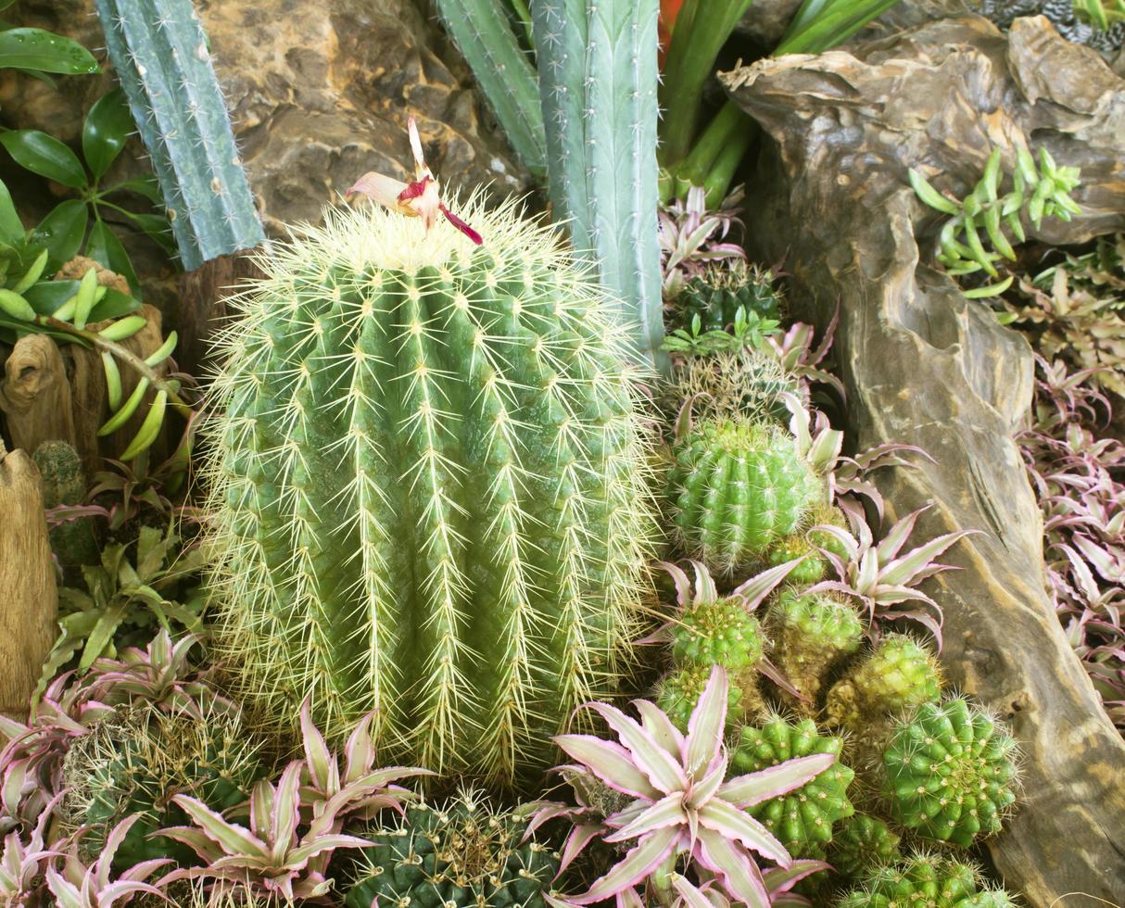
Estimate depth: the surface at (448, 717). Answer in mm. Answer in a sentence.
The camera is 593 millimeters from the surface at (448, 717).
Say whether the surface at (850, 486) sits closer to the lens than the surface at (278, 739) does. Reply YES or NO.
NO
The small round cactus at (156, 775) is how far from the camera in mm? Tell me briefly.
554 millimeters or so.
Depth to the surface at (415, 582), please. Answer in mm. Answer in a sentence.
Its depth is about 575 millimeters.
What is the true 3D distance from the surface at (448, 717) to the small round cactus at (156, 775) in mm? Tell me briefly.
Around 140 millimeters, point to point.
